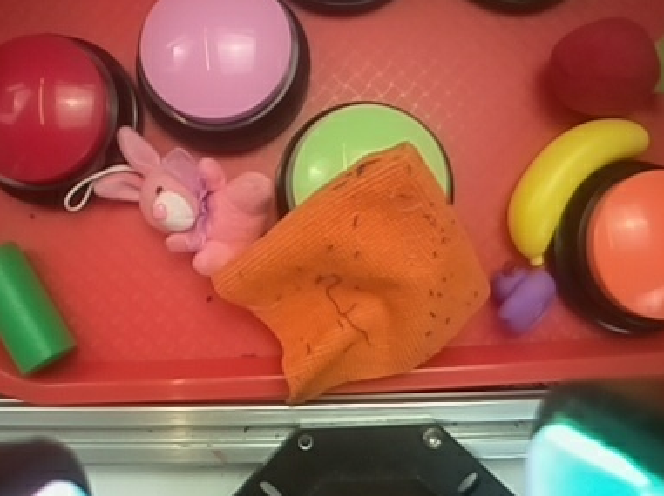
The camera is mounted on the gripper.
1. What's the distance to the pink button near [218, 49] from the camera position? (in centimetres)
Around 25.8 centimetres.
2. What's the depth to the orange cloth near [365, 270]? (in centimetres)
Roughly 23.8 centimetres.
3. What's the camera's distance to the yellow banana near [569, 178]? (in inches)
Estimated at 10.5 inches.
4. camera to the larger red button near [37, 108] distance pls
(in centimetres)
The larger red button near [37, 108] sits about 25.9 centimetres away.
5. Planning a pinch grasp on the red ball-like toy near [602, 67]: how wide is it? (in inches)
The red ball-like toy near [602, 67]: about 2.0 inches.
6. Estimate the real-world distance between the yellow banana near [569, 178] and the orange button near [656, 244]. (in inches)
The distance is about 2.0 inches.
